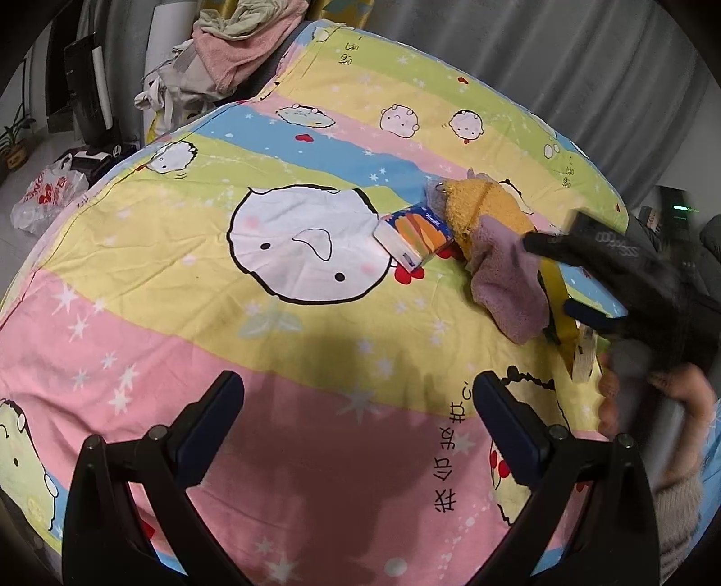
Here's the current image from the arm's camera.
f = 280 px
what is distance of the point at (338, 207) to the camera
I need it in centimetres.
26.2
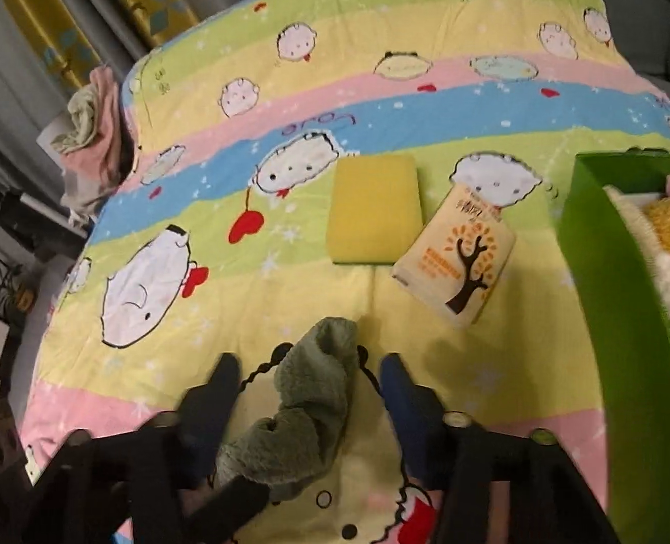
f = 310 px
what is distance of the point at (174, 67) to the camera
I need it in centimetres.
46.1
